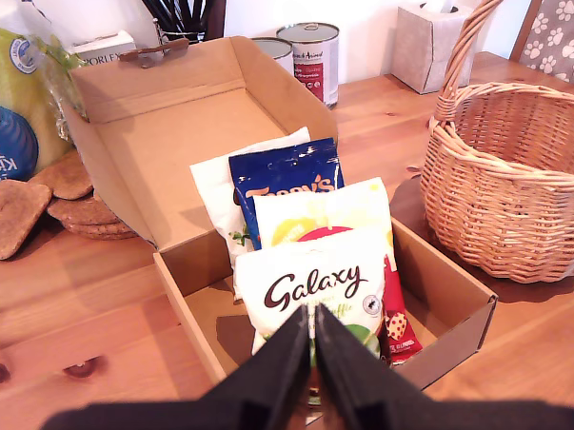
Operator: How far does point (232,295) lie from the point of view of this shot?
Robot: About 42.0 cm
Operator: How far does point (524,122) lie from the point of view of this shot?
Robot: About 48.4 cm
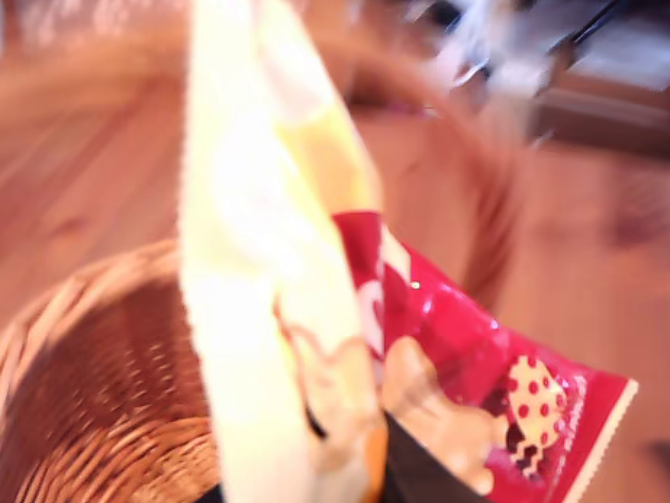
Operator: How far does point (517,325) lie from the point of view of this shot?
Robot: About 40.2 cm
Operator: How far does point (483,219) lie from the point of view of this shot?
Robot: About 47.2 cm
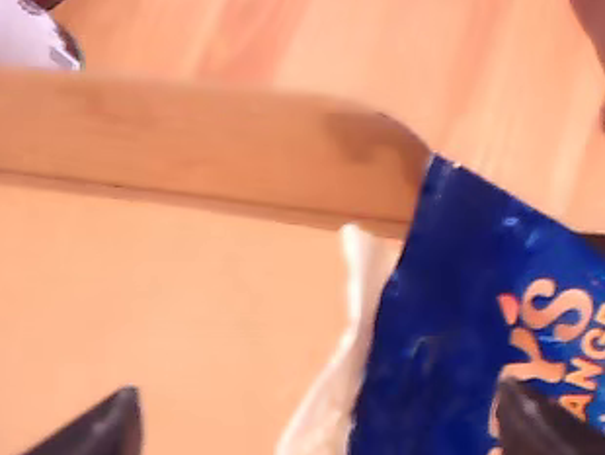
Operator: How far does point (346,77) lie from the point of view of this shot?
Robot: About 38.3 cm
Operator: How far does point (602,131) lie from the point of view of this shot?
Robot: About 32.6 cm
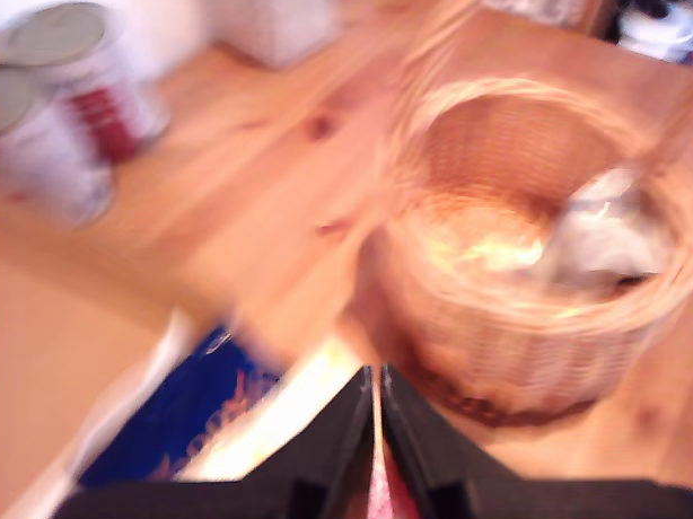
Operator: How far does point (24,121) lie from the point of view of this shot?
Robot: About 39.0 cm
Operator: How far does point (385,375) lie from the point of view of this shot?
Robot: About 12.2 cm
